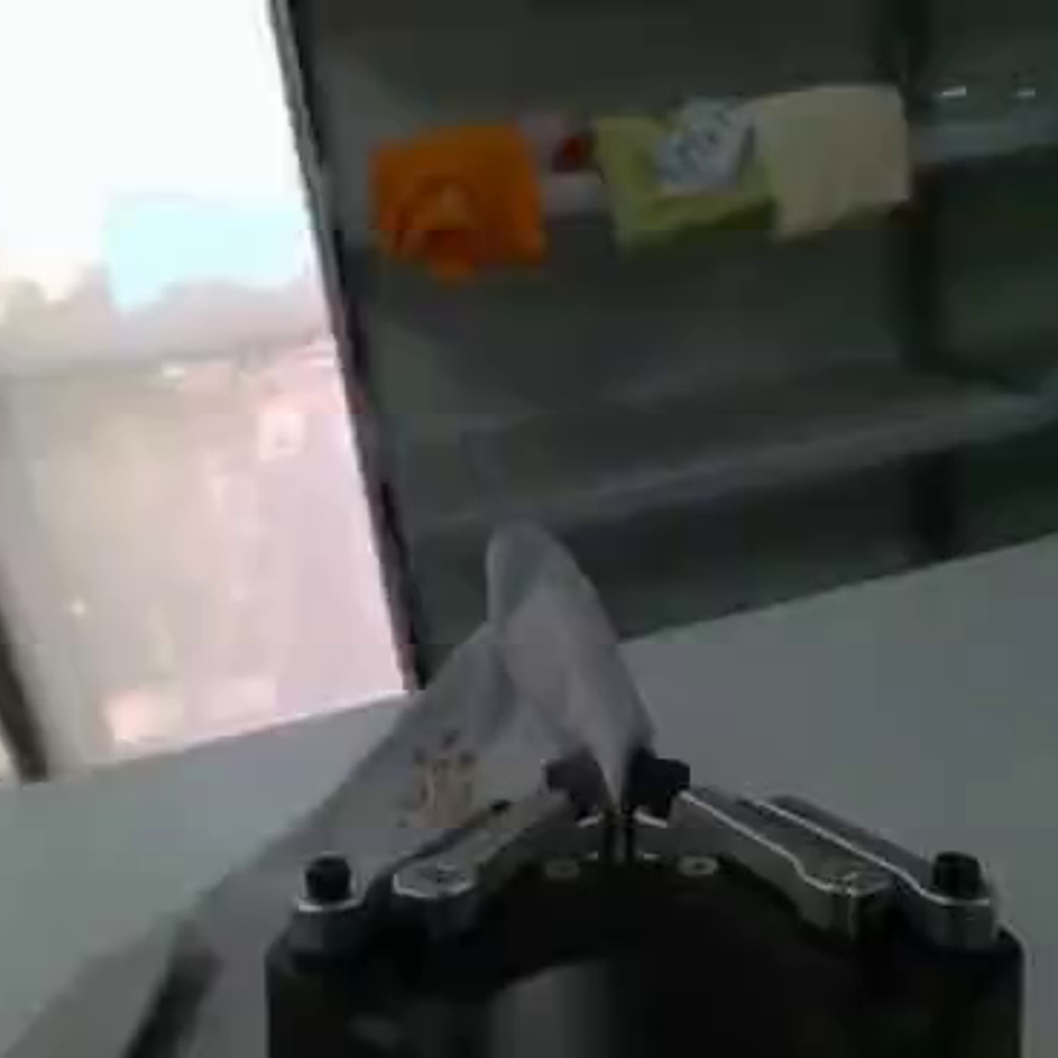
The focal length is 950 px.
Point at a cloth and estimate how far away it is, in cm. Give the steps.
Location: (835, 127)
Opposite edges: (822, 88), (848, 218)
Size in pixels = √((848 - 822)² + (218 - 88)²) = 133 px
Actual size ≈ 15.1 cm
Depth = focal length × actual size / size in pixels = 950 × 15.1 / 133 = 107.9 cm
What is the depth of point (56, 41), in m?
1.390
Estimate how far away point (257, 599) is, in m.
1.685
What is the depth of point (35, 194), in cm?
144.5
